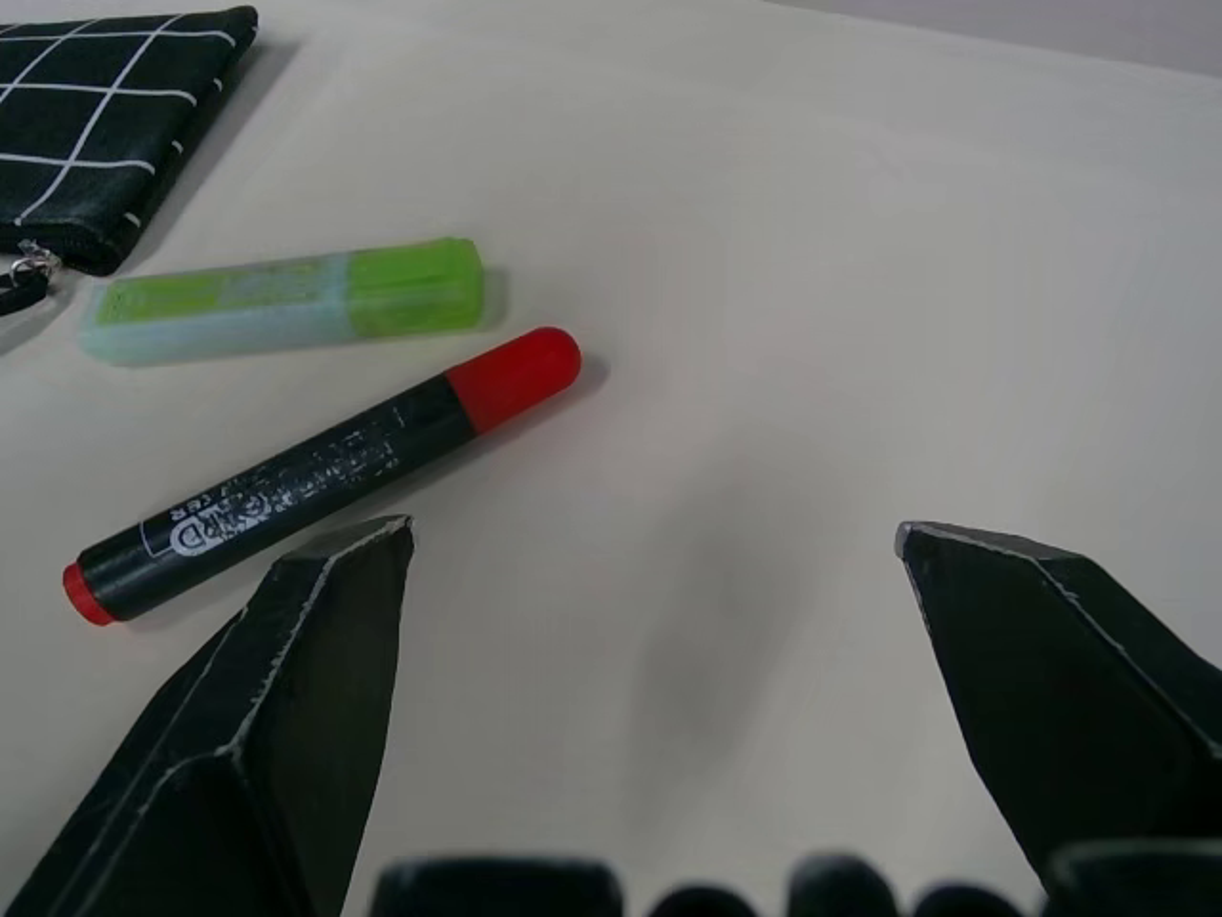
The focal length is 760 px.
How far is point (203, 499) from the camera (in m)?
0.177
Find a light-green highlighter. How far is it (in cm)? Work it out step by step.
Pixel: (422, 287)
Edges: (83, 325), (481, 281)
Size in the image = sqrt((481 - 83)^2 + (325 - 281)^2) = 400 px
Physical size ≈ 11.5 cm
Depth = focal length * physical size / size in the image = 760 * 11.5 / 400 = 21.9 cm
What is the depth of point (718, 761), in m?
0.149
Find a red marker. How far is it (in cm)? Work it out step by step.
Pixel: (121, 577)
Edges: (73, 601), (579, 350)
Size in the image = sqrt((579 - 73)^2 + (601 - 350)^2) = 565 px
Physical size ≈ 13.1 cm
Depth = focal length * physical size / size in the image = 760 * 13.1 / 565 = 17.6 cm
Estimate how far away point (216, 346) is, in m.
0.212
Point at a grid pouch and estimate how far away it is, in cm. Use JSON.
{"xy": [107, 100], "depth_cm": 26.3}
